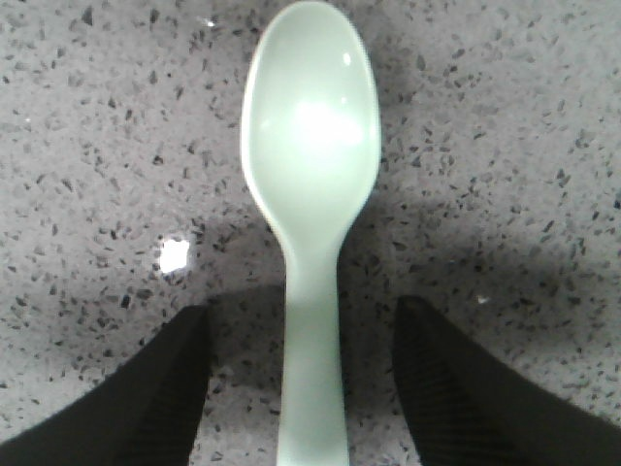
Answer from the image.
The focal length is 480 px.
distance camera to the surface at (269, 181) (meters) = 0.121
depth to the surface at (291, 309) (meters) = 0.125
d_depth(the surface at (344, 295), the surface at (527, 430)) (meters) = 0.068
